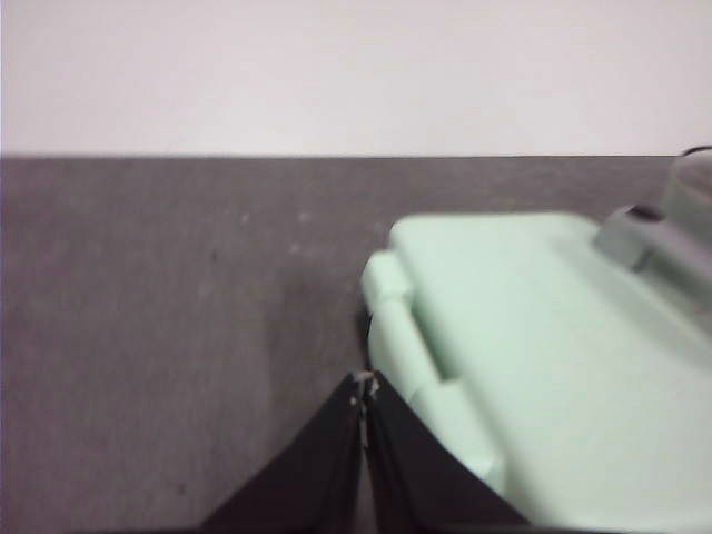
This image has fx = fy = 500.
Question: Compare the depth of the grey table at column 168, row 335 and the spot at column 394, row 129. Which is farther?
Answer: That would be the spot at column 394, row 129.

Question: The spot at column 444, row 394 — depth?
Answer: Roughly 24 centimeters from the viewpoint.

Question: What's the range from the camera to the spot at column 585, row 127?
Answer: The spot at column 585, row 127 sits about 80 centimeters away.

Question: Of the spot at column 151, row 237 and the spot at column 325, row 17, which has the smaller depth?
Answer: The spot at column 151, row 237 is the nearer one.

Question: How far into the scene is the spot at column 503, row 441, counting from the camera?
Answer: Roughly 21 centimeters from the viewpoint.

